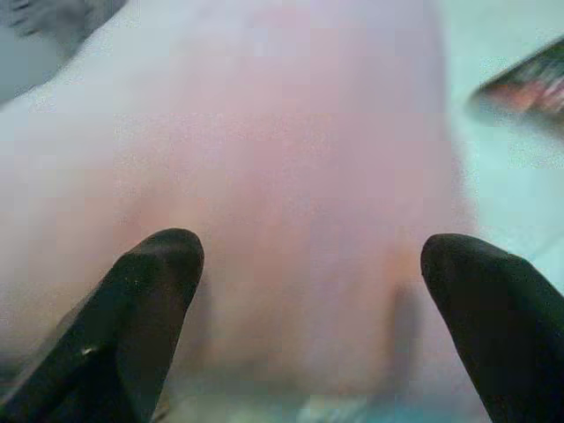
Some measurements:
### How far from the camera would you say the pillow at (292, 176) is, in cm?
13.1 centimetres.

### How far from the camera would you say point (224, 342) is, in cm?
11.7 centimetres.

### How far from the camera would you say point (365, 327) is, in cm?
12.1 centimetres.

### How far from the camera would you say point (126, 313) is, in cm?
6.2 centimetres.

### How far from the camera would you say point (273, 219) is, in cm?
12.3 centimetres.

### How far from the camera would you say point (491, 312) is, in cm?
7.2 centimetres.

